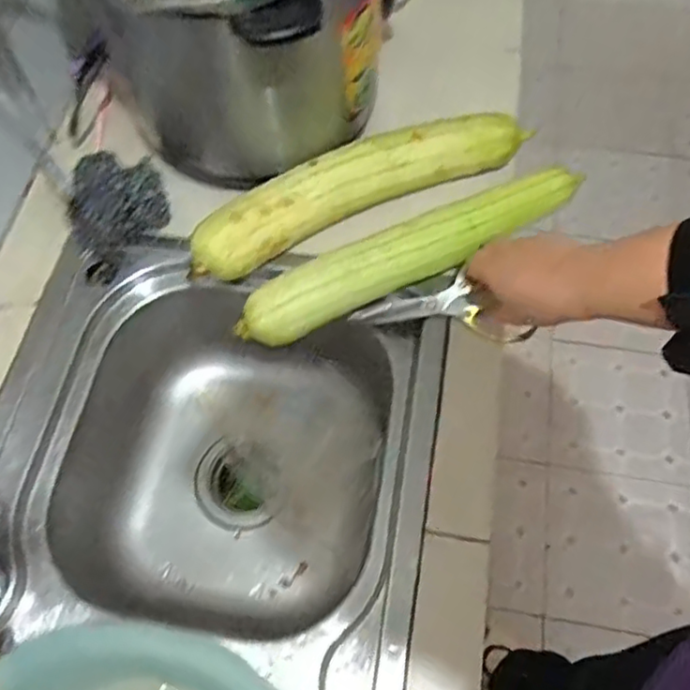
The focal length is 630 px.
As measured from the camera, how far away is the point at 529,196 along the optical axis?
0.634 m

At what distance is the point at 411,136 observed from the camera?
640mm

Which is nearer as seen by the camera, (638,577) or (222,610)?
(222,610)

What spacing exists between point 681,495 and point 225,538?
0.987 m

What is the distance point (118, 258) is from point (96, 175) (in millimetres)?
83

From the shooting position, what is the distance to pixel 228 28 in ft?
1.639

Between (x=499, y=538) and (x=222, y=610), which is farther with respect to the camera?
(x=499, y=538)

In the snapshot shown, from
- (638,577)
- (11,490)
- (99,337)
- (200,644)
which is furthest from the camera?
(638,577)

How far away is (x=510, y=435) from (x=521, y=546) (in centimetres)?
21.6

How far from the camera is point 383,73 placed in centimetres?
106.3

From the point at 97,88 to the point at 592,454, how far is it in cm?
110.3

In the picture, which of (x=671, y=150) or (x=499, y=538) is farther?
(x=671, y=150)

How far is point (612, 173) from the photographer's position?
5.216 ft

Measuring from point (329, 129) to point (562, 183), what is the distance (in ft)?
0.802

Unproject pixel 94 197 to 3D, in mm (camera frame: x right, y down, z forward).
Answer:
(-247, -146, 625)

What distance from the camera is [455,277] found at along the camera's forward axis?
25.21 inches

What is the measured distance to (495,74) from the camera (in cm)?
110.3

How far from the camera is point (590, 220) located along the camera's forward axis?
1.548 meters

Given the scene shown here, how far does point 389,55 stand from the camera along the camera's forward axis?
1040 millimetres

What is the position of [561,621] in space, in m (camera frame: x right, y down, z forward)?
(0.398, 0.509, 1.169)

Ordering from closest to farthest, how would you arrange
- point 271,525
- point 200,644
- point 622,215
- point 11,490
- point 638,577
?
1. point 200,644
2. point 11,490
3. point 271,525
4. point 638,577
5. point 622,215

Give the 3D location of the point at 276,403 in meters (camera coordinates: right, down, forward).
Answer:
(-0.081, 0.069, 0.747)

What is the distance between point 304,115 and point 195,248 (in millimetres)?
175
